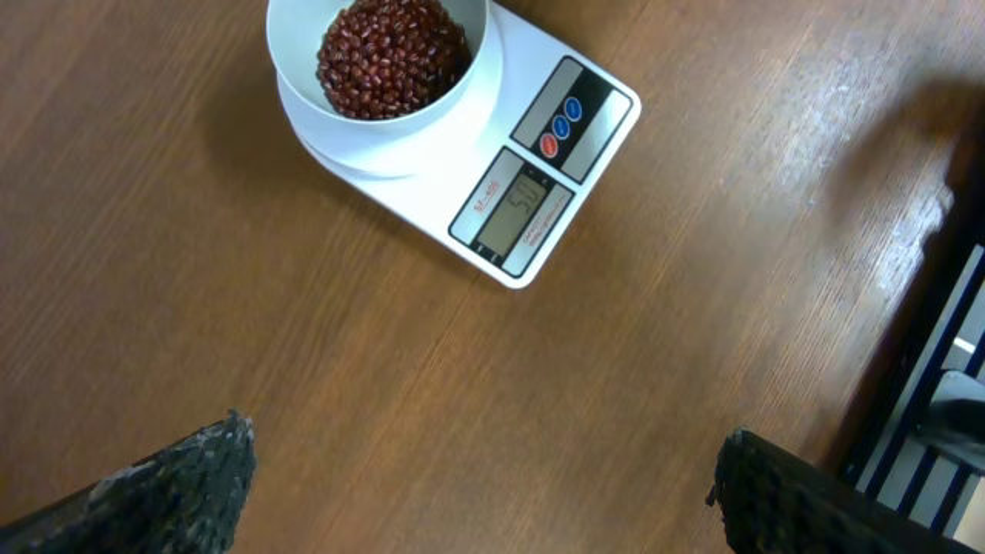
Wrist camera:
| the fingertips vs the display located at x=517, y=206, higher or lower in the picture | lower |
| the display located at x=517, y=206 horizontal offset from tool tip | right 0.016 meters |
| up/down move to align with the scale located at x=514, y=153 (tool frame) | up 0.003 meters |
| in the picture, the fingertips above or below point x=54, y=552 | above |
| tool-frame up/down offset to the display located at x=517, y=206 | down 0.028 meters |
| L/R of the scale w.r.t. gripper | right |
